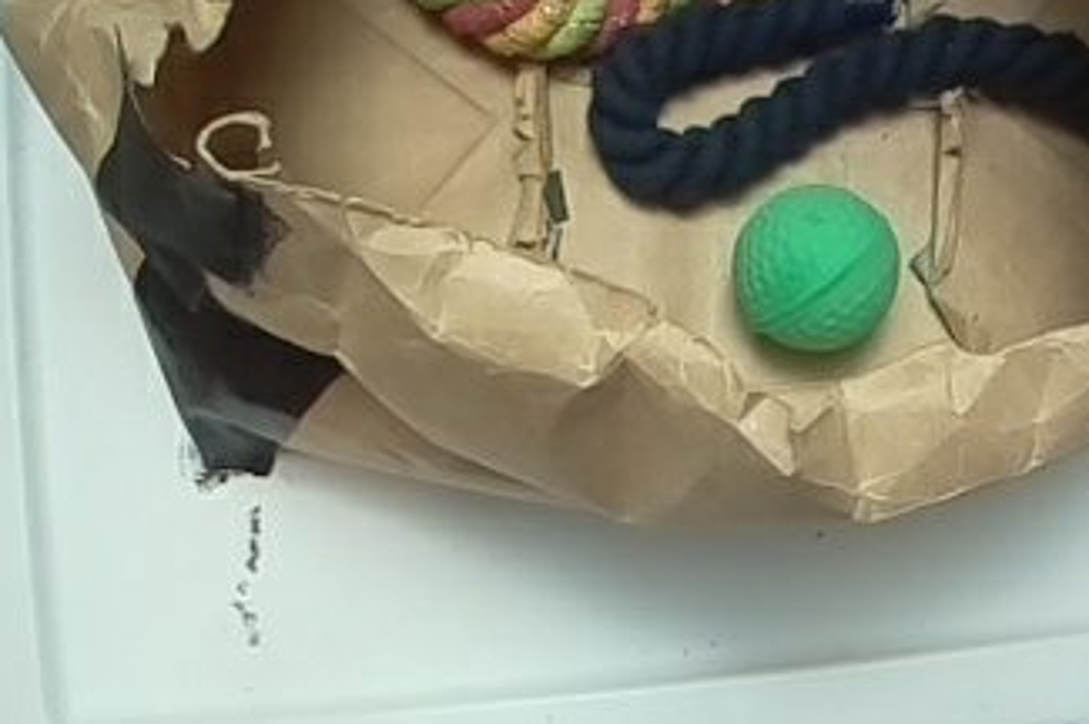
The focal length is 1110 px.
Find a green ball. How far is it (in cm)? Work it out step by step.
Pixel: (812, 253)
Endpoints: (735, 268), (899, 268)
Size in pixels = 899 − 735 = 164 px
Actual size ≈ 4.0 cm
Depth = focal length × actual size ÷ size in pixels = 1110 × 4.0 ÷ 164 = 27.1 cm
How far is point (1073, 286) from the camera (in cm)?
29.5
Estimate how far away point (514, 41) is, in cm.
28.8
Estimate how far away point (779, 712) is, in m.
0.290
